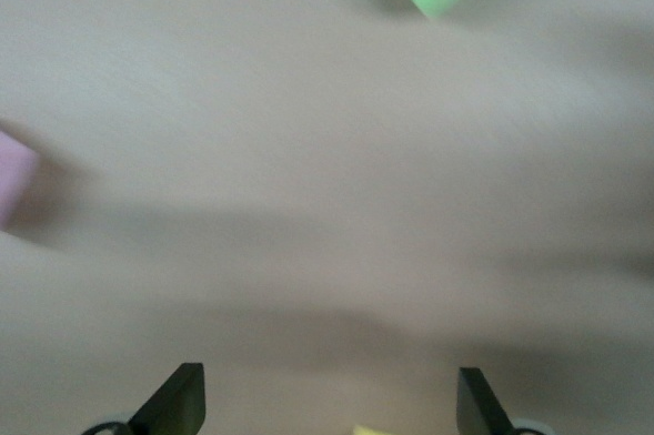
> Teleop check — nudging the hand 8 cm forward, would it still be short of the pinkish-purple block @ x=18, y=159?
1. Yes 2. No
1. Yes
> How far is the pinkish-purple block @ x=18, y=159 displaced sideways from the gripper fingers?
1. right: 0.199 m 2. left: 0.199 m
2. left: 0.199 m
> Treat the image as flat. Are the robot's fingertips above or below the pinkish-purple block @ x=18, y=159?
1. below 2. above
1. below
